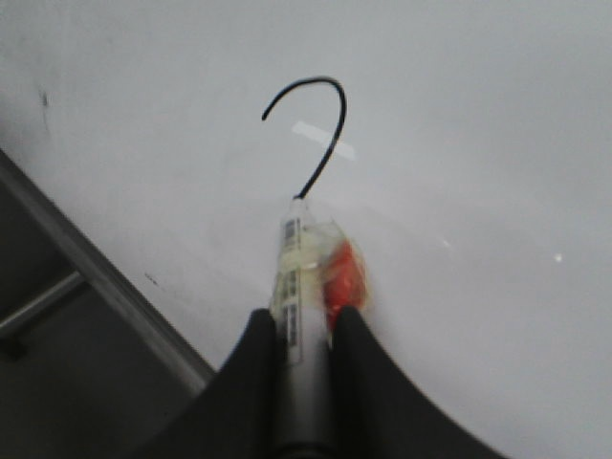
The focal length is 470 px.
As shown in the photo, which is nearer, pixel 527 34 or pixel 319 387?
pixel 319 387

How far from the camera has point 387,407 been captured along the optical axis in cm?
7.3

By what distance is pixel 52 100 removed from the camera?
0.945ft

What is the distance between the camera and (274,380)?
90 millimetres

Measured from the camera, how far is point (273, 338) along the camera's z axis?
0.098 meters

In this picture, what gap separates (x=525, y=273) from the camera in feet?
0.497

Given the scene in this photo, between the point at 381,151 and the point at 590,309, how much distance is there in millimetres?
85

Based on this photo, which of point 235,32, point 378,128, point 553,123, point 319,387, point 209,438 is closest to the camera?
point 209,438

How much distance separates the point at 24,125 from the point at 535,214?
0.304 metres

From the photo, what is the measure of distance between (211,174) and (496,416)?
15.3 cm

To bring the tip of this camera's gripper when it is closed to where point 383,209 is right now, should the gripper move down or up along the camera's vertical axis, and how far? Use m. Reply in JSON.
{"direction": "up", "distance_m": 0.035}

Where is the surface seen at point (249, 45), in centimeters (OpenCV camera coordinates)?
(-2.7, -7.8, 21.0)

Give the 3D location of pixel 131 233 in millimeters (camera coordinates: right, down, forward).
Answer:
(-95, 8, 252)

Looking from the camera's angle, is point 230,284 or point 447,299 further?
point 230,284

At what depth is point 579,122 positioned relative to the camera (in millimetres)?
143

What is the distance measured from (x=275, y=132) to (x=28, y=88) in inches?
7.77

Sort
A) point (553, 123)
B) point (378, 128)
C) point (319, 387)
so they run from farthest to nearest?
point (378, 128)
point (553, 123)
point (319, 387)

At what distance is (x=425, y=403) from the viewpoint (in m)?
0.074

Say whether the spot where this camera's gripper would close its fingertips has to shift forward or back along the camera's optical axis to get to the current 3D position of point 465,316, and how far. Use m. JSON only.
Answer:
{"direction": "forward", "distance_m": 0.044}

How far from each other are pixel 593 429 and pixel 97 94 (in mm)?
275

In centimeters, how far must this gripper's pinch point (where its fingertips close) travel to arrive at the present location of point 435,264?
6.8

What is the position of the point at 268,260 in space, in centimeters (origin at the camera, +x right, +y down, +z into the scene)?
(-1.8, 1.8, 20.5)

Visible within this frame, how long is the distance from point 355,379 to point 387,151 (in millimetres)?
110

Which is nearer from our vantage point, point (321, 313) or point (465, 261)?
point (321, 313)

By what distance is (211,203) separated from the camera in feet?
0.726

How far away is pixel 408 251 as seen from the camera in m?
0.172

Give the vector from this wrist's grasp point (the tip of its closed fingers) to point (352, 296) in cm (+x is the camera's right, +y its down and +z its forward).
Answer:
(1.0, -1.1, 0.6)
